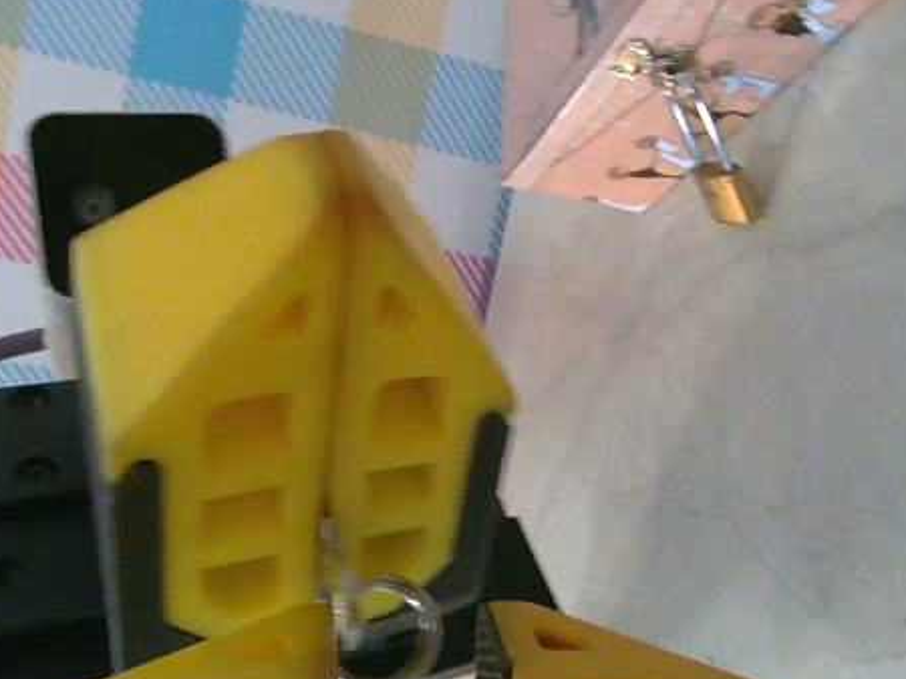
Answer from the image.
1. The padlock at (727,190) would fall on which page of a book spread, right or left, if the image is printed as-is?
Right
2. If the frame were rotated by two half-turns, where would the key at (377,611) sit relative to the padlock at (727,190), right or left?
Left
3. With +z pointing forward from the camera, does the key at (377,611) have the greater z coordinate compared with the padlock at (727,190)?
No
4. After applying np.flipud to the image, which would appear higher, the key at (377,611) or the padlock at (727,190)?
The key
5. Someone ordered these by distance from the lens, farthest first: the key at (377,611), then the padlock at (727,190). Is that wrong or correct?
Wrong
